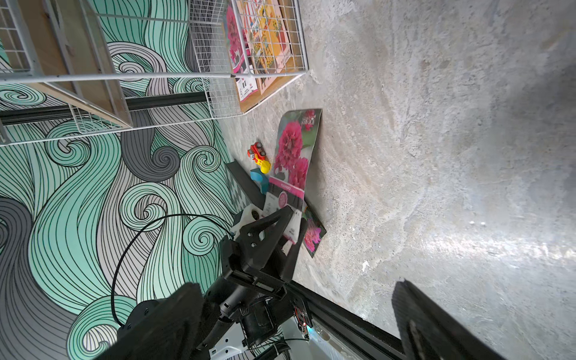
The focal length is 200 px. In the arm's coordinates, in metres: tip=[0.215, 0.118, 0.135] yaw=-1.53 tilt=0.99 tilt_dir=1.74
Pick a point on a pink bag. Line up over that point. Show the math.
Pink bag: at (295, 145)
Where the gripper would land: (443, 189)
Offset right in the picture: about -0.193 m
Offset up in the picture: about -0.033 m, after correcting for the viewing angle (in raw pixels, the point is above the landing spot)
Picture right, in the arm's axes = (cos(yaw), sin(yaw)) = (cos(-1.53), sin(-1.53)) = (0.041, -0.999)
Picture up, in the arm's axes = (-sin(yaw), cos(yaw)) = (0.999, 0.041)
Move = offset right * picture right + offset up * picture up = -0.193 * (0.041, -0.999) + (-0.033) * (0.999, 0.041) = (-0.041, 0.191) m
Goal = tip + move = (0.215, 0.118) + (-0.041, 0.191) = (0.174, 0.309) m
Length of the move = sqrt((-0.041)^2 + 0.191^2) = 0.195 m
Lined up before the move (within 0.02 m)? 0.195 >= 0.02, so no
